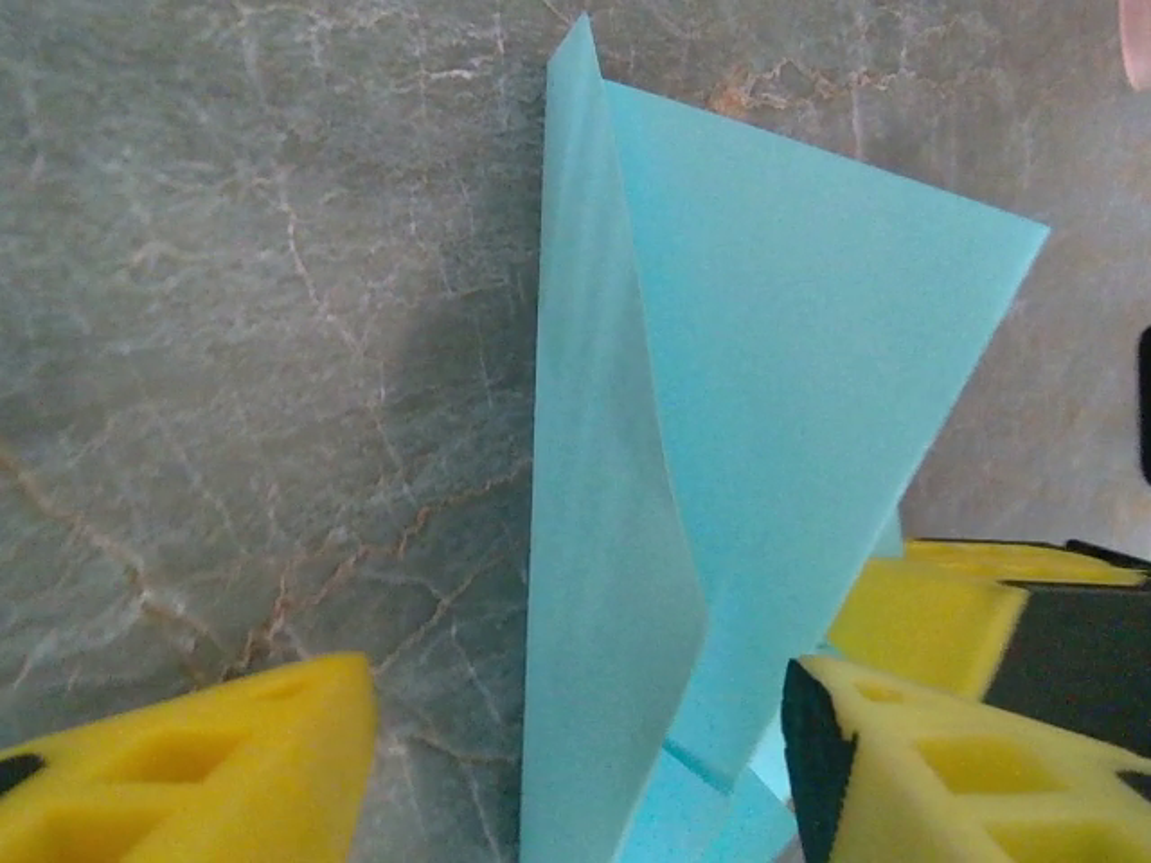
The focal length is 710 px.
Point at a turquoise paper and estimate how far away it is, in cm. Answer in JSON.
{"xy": [768, 310], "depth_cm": 10.8}
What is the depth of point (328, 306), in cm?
10.3
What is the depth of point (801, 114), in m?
0.18
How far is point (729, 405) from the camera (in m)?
0.11
